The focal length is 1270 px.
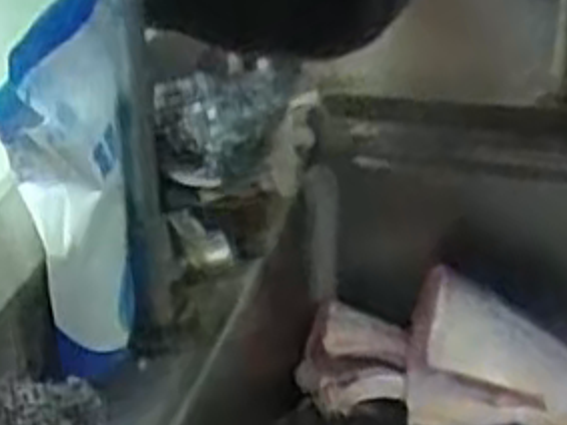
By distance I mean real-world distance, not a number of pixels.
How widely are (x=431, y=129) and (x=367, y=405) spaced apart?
265 millimetres

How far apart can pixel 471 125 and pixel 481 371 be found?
0.833 ft

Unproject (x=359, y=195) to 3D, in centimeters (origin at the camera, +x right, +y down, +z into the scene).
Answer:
(6.4, -1.4, 106.6)

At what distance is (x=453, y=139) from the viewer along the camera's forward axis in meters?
1.093

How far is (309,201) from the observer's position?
1.017 m

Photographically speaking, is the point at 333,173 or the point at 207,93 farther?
the point at 333,173

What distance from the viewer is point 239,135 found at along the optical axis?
0.884 metres

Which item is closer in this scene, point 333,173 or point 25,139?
point 25,139

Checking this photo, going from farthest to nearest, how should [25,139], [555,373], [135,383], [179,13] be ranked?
[555,373] → [179,13] → [135,383] → [25,139]

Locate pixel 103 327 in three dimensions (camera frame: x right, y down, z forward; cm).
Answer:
(-11.0, 7.1, 77.3)

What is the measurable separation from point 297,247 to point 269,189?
0.137m

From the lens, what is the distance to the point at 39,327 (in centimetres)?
75.2

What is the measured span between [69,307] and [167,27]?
9.50 inches

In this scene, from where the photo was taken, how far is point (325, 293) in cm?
109.2

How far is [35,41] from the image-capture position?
693 millimetres

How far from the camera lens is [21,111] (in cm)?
70.1

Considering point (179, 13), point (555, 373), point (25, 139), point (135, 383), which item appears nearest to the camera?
point (25, 139)

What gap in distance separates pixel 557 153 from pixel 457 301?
18.4 cm

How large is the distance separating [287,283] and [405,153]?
0.152 m

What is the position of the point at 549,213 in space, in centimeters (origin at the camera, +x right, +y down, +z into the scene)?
(22.9, 0.1, 109.3)

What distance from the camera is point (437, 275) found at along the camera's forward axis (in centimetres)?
101.0

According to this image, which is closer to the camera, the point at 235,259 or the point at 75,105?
the point at 75,105

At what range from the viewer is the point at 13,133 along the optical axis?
0.701m
